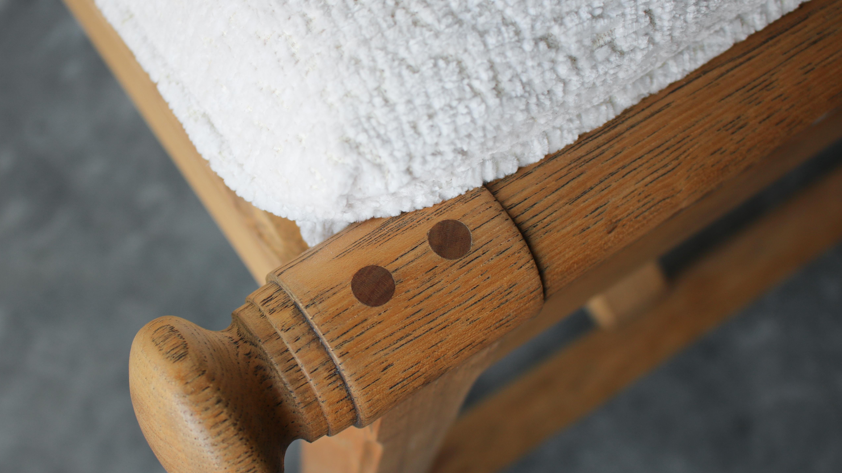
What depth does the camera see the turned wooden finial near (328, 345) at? approximately 18.2 cm
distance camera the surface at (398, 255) approximately 19.3 cm
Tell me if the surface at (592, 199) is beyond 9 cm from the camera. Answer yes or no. yes
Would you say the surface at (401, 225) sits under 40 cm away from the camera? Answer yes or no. yes
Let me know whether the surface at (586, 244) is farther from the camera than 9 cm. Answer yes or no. yes
